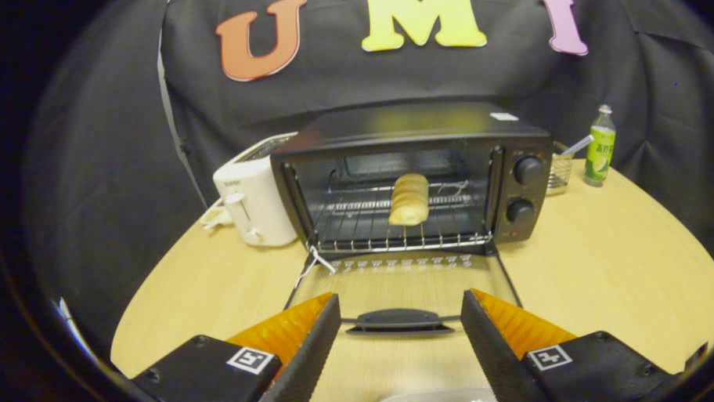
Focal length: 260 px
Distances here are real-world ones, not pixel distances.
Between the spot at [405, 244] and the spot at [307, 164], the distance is 6.7 inches.
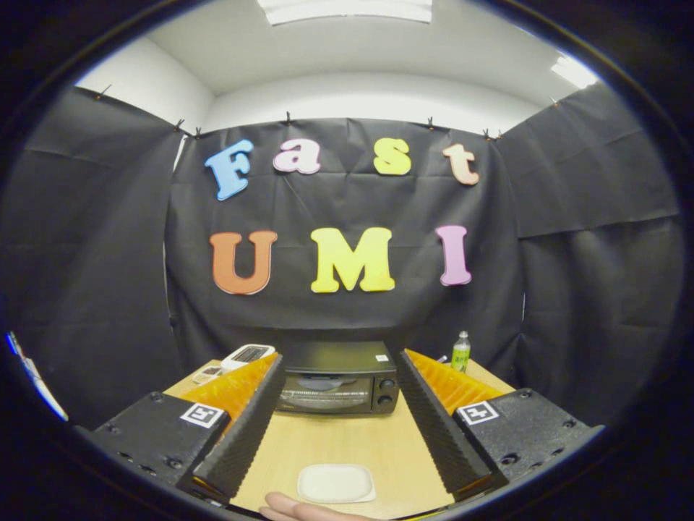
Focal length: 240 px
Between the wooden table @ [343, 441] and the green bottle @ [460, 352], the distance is 18.8 inches.
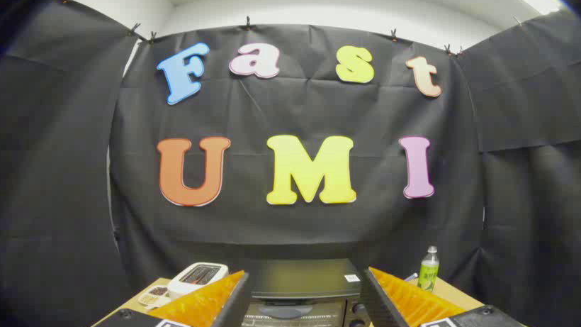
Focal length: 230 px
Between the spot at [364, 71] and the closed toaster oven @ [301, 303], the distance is 47.4 inches.
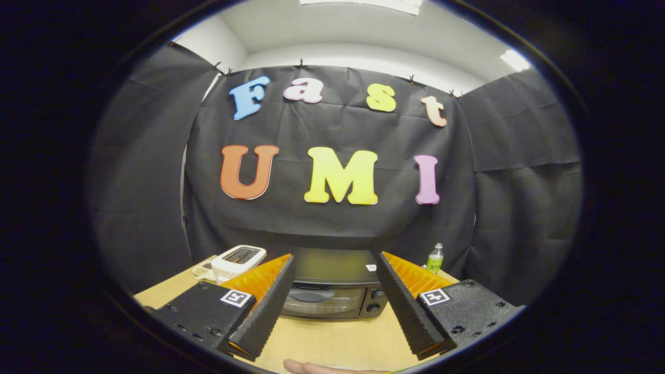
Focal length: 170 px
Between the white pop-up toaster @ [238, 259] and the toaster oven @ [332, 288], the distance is 13.1 inches.
